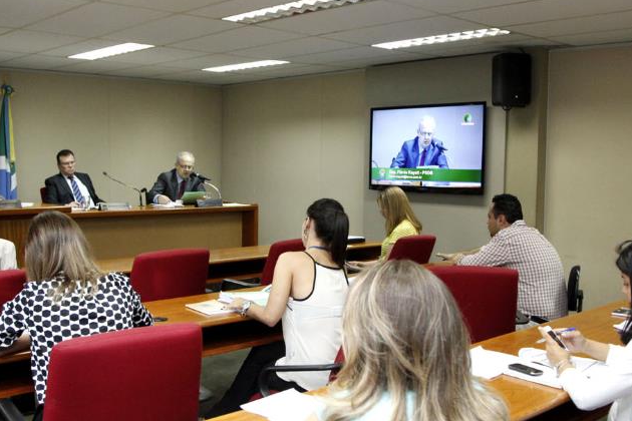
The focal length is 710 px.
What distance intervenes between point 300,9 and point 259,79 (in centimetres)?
458

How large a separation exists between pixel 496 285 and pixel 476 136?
3859mm

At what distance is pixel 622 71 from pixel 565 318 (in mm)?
3852

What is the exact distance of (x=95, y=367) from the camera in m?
2.00

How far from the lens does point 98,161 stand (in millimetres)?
9520

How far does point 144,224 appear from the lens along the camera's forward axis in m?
6.48

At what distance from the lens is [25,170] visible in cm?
892

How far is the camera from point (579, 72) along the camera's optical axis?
6.83 meters

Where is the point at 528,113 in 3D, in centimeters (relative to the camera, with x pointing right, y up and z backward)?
(205, 93, -697)

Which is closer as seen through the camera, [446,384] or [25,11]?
[446,384]

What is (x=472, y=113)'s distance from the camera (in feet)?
23.7

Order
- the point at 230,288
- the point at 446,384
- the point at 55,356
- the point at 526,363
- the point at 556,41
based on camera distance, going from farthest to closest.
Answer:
the point at 556,41
the point at 230,288
the point at 526,363
the point at 55,356
the point at 446,384

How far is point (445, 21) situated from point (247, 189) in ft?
17.7

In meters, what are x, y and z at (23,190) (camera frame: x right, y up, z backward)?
(-3.71, 0.25, -8.97)

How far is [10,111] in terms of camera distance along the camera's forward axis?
28.6ft

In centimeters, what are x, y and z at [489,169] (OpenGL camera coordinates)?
(173, 40, -718)

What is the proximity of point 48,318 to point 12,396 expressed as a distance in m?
0.61

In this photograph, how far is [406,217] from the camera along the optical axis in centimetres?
524

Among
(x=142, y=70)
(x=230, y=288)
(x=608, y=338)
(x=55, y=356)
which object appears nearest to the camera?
(x=55, y=356)

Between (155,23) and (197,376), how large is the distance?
4148mm

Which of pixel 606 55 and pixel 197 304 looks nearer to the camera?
pixel 197 304

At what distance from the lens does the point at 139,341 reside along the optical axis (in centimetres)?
206

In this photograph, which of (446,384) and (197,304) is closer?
(446,384)
